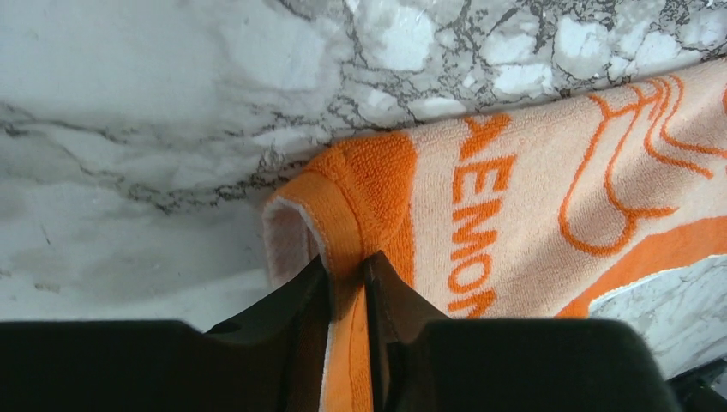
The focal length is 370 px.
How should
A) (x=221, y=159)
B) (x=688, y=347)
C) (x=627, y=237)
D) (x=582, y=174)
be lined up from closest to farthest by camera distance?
(x=221, y=159) → (x=582, y=174) → (x=627, y=237) → (x=688, y=347)

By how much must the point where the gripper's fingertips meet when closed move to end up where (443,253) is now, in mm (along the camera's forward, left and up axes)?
(23, -43, -1)

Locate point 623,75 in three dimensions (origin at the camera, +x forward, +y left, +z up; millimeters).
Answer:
(183, -128, 67)

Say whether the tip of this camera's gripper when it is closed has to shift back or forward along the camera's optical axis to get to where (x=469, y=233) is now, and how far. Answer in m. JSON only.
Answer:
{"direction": "forward", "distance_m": 0.025}

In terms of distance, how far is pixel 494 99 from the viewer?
157 millimetres

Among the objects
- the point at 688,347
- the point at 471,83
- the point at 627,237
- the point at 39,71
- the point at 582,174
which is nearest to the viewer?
the point at 39,71

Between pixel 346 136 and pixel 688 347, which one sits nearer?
pixel 346 136

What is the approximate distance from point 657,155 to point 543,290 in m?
0.102

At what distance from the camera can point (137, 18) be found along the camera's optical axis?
97mm

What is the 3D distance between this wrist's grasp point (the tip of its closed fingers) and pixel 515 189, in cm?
8.6

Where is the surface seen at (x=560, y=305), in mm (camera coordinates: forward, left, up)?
(222, -116, -57)

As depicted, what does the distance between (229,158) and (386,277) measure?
2.55 inches

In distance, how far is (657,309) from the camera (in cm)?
35.4

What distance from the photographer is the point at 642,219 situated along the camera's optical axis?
22.3cm

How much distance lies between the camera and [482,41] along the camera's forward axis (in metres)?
0.142

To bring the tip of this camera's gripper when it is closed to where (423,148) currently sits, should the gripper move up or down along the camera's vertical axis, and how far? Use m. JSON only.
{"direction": "up", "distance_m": 0.042}

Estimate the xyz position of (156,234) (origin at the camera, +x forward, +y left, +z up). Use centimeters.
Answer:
(12.5, 7.1, -0.8)

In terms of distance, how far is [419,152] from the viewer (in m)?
0.142

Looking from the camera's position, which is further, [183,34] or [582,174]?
[582,174]

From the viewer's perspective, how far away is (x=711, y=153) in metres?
0.227

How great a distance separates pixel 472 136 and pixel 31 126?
0.468 feet

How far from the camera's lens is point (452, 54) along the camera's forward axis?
0.457ft

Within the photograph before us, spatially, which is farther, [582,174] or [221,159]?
[582,174]

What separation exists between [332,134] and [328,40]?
3.1 centimetres

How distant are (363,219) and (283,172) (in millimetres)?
33

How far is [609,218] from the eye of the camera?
0.215 meters

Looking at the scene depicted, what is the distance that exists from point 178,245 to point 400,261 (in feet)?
0.282
